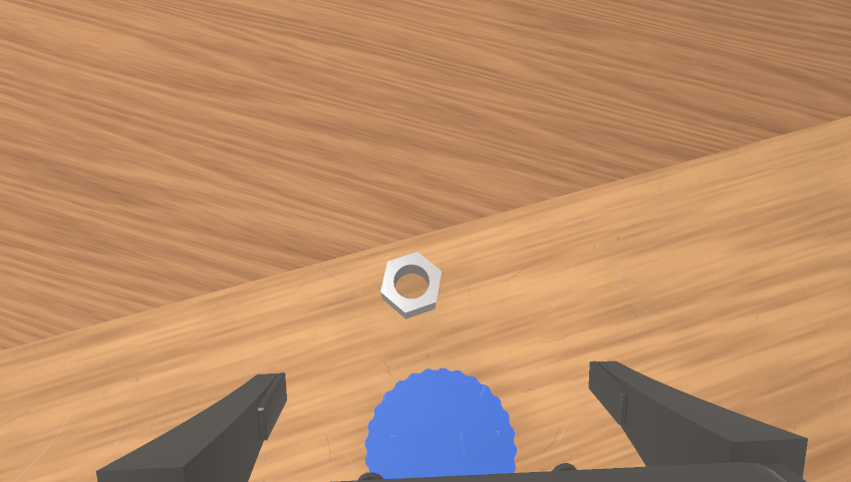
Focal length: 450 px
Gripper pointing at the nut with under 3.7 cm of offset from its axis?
Yes

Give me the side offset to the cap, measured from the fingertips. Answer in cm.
The sideways correction needed to align the end effector with the cap is 0.3 cm to the right.

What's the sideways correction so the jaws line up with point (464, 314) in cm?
Seen from the wrist camera, point (464, 314) is offset from the fingertips by 1.7 cm to the right.

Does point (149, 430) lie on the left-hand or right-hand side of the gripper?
Horizontally, point (149, 430) is offset from the gripper to the left.

